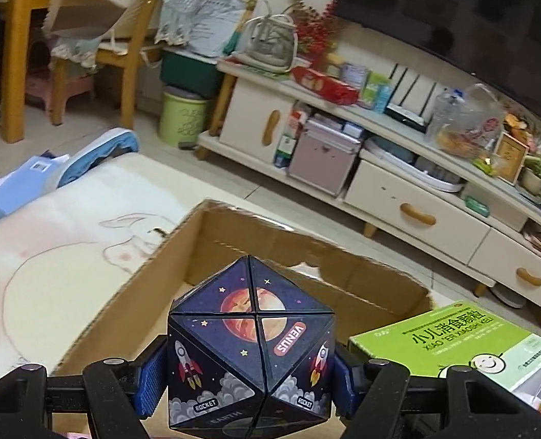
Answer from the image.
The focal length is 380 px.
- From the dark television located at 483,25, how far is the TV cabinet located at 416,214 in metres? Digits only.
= 0.77
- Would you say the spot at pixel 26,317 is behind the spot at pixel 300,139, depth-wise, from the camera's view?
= No.
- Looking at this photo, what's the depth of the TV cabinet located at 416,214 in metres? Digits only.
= 1.22
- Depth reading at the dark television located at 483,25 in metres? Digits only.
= 1.13
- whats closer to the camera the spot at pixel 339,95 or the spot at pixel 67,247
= spot at pixel 67,247
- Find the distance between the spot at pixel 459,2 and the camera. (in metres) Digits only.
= 1.13
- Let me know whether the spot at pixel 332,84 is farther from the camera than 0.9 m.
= Yes.
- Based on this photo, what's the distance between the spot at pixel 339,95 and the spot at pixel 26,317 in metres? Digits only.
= 1.15
